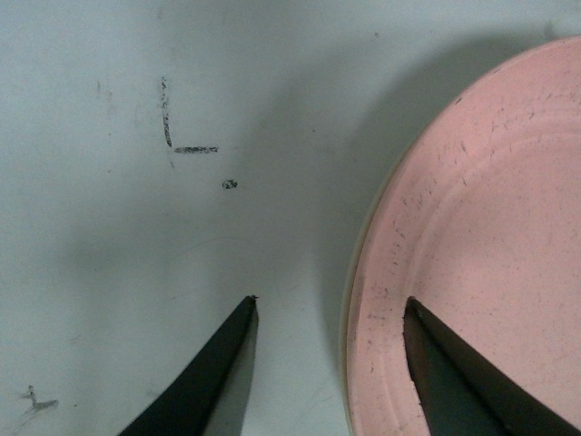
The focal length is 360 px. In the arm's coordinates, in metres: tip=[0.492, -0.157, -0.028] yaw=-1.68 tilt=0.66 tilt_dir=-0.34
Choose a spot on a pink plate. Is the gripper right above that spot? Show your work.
Pink plate: pixel (490, 235)
Where the gripper would land: (286, 286)
Offset right in the image: about 0.088 m
Offset up in the image: about 0.024 m
Image right, in the arm's axes = (cos(yaw), sin(yaw)) = (cos(-1.68), sin(-1.68)) = (-0.109, -0.994)
Image up, in the arm's axes = (-sin(yaw), cos(yaw)) = (0.994, -0.109)
Move = offset right * image right + offset up * image up = 0.088 * (-0.109, -0.994) + 0.024 * (0.994, -0.109) = (0.014, -0.090) m
Goal = tip + move = (0.492, -0.157) + (0.014, -0.090) = (0.506, -0.247) m
Distance to move = sqrt(0.014^2 + (-0.090)^2) = 0.091 m
Lined up (within 0.02 m)? 0.091 >= 0.02, so no
